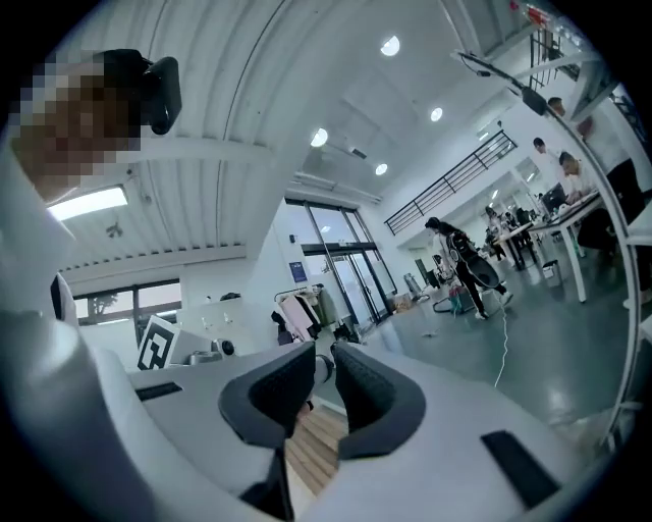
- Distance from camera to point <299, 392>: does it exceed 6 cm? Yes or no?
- Yes.
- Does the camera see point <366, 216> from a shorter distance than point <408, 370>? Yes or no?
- No.
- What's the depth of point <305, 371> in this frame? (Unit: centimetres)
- 8.6 cm.
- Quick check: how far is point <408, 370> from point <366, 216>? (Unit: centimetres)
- 553.1 cm.
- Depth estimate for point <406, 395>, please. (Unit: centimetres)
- 4.6 cm.
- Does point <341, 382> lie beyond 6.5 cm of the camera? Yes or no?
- Yes.
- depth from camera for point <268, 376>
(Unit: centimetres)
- 6.3 cm.
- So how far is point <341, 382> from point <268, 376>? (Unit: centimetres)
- 4.9 cm.
